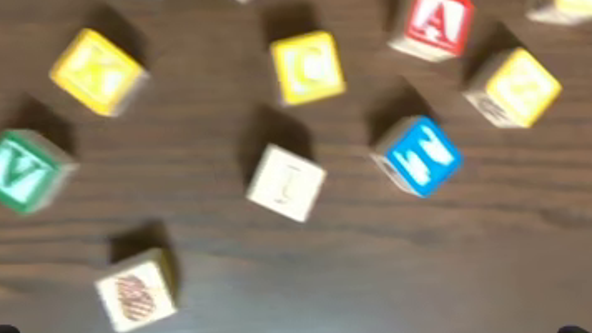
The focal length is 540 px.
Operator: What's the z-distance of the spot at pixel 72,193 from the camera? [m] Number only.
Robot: 0.28
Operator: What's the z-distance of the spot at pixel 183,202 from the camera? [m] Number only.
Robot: 0.29
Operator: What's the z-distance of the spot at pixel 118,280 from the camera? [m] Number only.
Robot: 0.26
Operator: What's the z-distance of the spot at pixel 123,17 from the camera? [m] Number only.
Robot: 0.28
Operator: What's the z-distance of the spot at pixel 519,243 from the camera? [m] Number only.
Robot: 0.32
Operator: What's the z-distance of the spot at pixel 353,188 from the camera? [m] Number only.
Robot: 0.30
